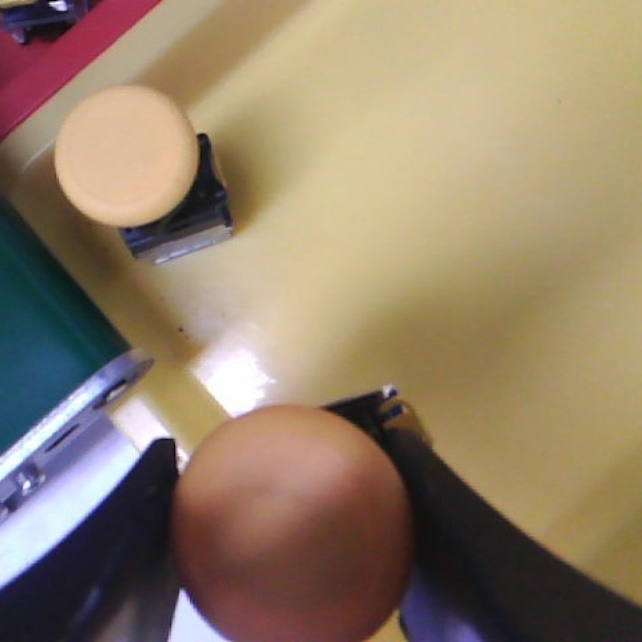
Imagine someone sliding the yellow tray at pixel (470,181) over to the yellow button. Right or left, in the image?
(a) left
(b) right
(a)
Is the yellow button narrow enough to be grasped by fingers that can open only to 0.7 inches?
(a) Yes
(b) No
(b)
